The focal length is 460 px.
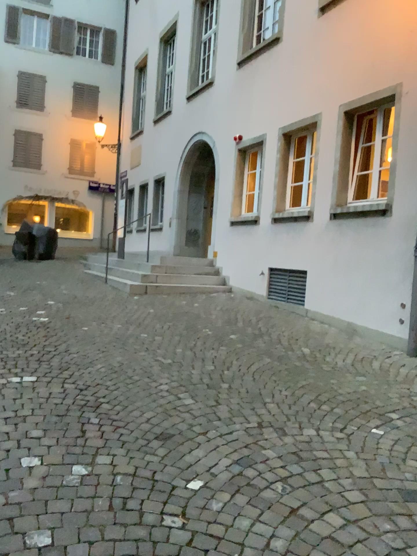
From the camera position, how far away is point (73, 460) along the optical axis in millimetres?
2477

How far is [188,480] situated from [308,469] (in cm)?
69

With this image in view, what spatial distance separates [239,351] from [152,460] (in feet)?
7.52

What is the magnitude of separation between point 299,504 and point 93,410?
1.51 m

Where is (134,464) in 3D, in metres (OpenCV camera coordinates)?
(-0.39, 1.04, 2.50)

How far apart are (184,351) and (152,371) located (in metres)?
0.66

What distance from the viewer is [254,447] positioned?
280cm

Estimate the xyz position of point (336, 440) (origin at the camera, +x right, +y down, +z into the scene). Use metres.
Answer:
(0.82, 1.08, 2.95)

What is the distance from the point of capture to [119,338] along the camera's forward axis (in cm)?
489

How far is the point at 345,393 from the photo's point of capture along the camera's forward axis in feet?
12.5

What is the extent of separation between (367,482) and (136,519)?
126 centimetres

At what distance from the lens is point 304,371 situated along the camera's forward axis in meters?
4.30

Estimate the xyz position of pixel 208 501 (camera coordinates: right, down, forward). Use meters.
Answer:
(0.00, 1.11, 2.23)

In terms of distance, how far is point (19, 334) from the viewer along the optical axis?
4.73 meters

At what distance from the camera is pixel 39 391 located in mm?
3365

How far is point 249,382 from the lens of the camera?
393 cm

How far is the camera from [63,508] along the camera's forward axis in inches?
81.5
